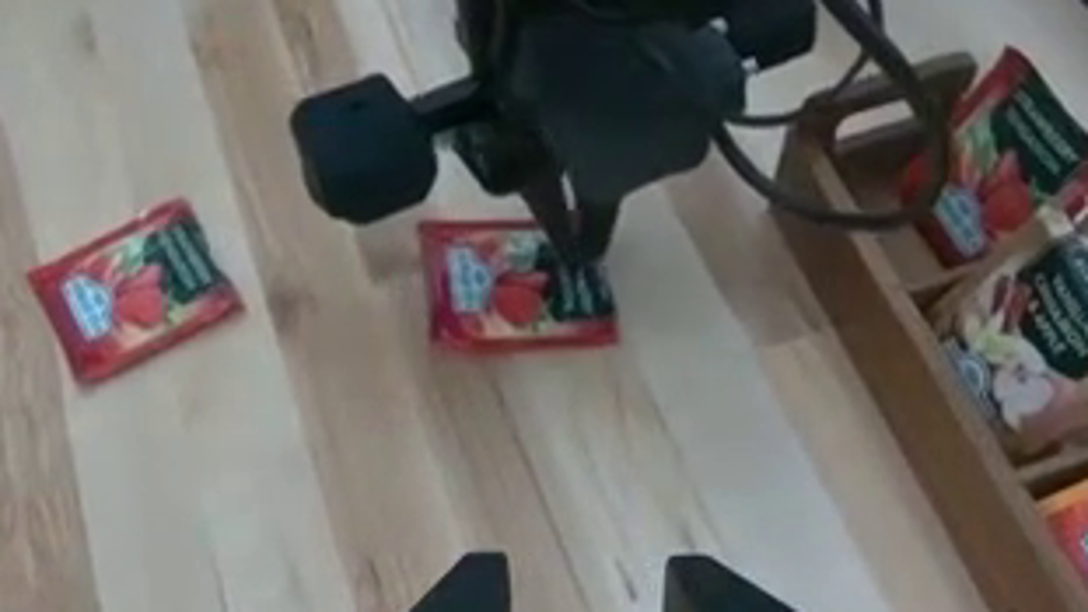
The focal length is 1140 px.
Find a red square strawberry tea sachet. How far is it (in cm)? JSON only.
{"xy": [519, 302], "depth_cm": 45.9}
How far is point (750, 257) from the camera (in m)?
0.47
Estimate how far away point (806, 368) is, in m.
0.44
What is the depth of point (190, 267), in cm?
47.6
